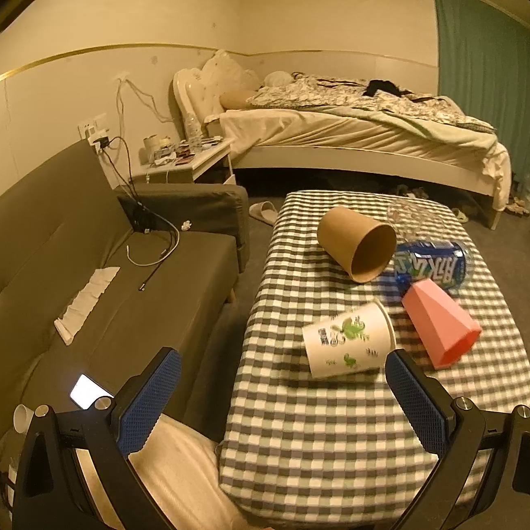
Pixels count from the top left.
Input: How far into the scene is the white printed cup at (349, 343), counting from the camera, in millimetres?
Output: It's roughly 213 millimetres from the lens.
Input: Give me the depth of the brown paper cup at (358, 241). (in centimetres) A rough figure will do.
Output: Estimated at 29 centimetres.
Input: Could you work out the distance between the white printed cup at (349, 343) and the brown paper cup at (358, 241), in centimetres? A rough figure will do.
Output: They're about 13 centimetres apart.
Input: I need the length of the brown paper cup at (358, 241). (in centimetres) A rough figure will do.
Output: It's 12 centimetres long.
